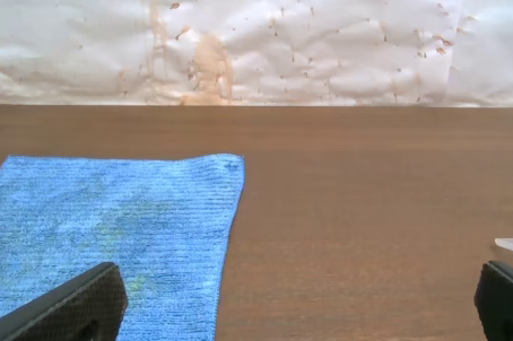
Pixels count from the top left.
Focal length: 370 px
how far sideways is the cloth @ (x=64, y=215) from the tool tip
I need it in inches. Positive means right.
Answer: -9.6
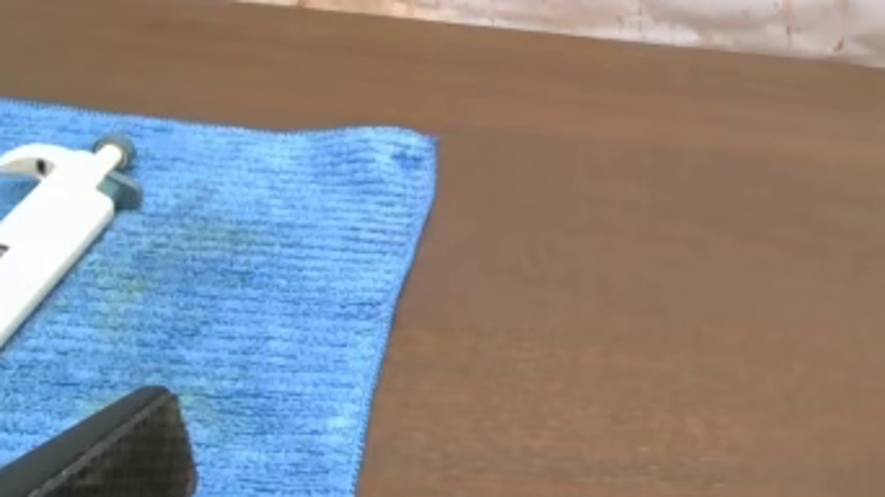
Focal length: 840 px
how far sideways is the cloth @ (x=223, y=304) from the tool tip
I need it in inches. Count right as positive.
Answer: -5.6
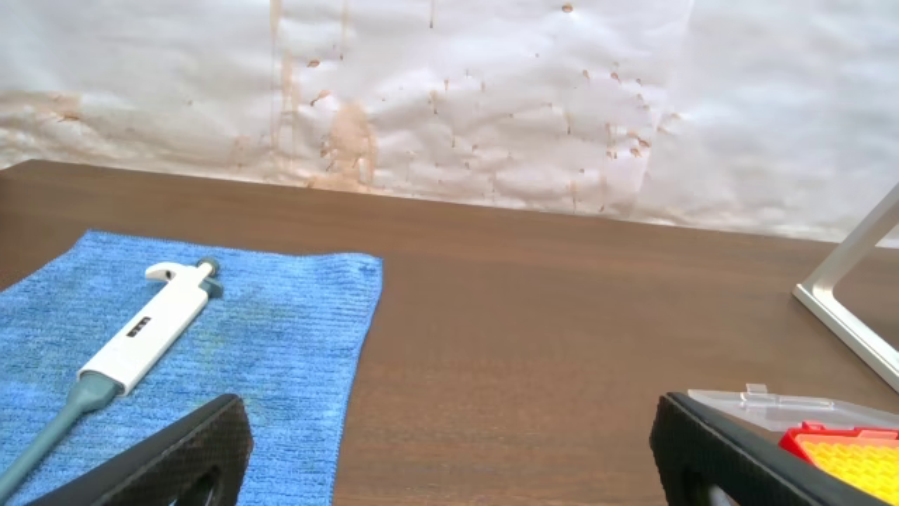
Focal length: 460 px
how far sideways is the cloth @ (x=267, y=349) from the tool tip
I need it in inches. Count right as positive.
Answer: -5.6
